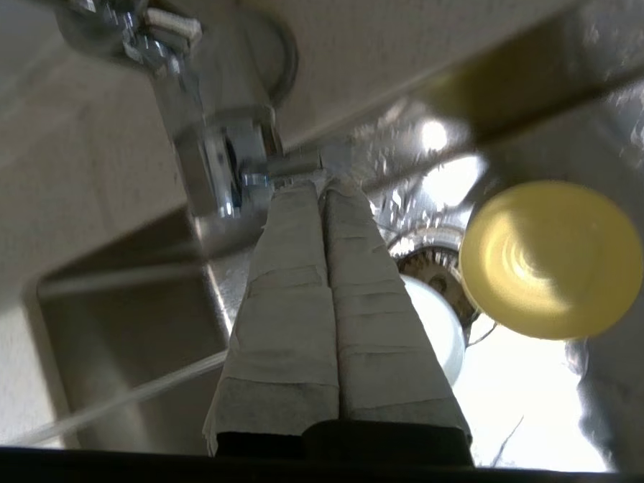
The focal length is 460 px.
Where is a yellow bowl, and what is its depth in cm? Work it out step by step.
Pixel: (550, 251)
Edge pixels: (552, 181), (552, 338)
Size in the image = 338 − 181 = 157 px
Actual size ≈ 11.9 cm
Distance = focal length × actual size ÷ size in the image = 460 × 11.9 ÷ 157 = 34.9 cm
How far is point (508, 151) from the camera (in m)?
0.38
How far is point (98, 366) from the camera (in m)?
0.41
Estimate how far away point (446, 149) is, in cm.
40.4
